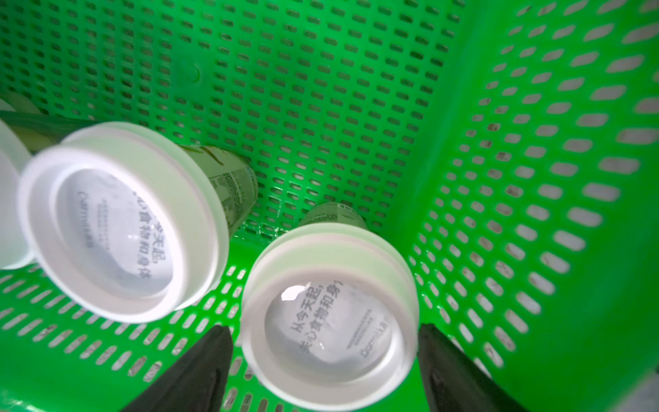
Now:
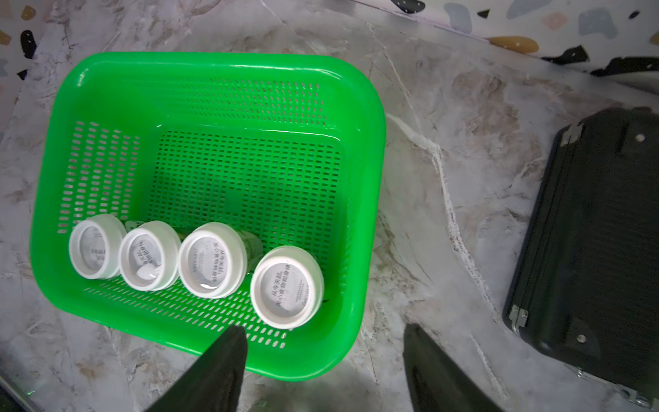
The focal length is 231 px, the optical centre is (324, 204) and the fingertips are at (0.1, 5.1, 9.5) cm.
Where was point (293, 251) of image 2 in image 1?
[353, 241]
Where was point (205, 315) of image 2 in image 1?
[135, 331]
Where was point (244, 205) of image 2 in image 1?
[218, 87]
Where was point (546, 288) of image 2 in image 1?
out of view
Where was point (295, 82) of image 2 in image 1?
out of view
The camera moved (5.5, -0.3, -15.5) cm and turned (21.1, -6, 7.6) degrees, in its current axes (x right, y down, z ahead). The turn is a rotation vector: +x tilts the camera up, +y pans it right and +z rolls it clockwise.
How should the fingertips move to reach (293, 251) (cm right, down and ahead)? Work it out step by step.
Match in image 1: (353, 241)
Lens distortion: small
Without the rotation = (353, 241) rotated by (-21.1, 6, -7.6) degrees = (396, 333)
Parallax in x = 396 - 293 = 103 px
Pixels from centre = 396 - 324 = 72 px
Depth = (focal length * move right - pixels from centre * move ahead) / parallax = (231 * 5.5 - 72 * (-15.5)) / 103 = (1270.5 - (-1116)) / 103 = 2386.5 / 103 = 23.2 cm
Right of the camera: about -3.1 cm
Down from the camera: about 4.4 cm
From the fingertips = (right, down, depth) - fingertips = (-3.1, 4.4, 23.2) - (0.1, 5.1, 9.5) = (-3.2, -0.7, 13.7) cm
Would closing now pinch that exact spot? no
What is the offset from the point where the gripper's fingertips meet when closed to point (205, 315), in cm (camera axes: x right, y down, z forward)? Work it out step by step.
Match in image 1: (135, 331)
Lens distortion: small
Without the rotation = (135, 331) rotated by (-21.1, 6, -7.6) degrees = (143, 491)
Parallax in y = 491 - 315 = 176 px
Pixels from centre = 491 - 204 = 287 px
Depth = (focal length * move down - pixels from centre * move ahead) / parallax = (231 * (-0.3) - 287 * (-15.5)) / 176 = (-69.3 - (-4448.5)) / 176 = 4379.2 / 176 = 24.9 cm
Right of the camera: about -12.8 cm
Down from the camera: about 11.1 cm
From the fingertips = (right, down, depth) - fingertips = (-12.8, 11.1, 24.9) - (0.1, 5.1, 9.5) = (-12.9, 6.0, 15.4) cm
Would closing now pinch that exact spot? no
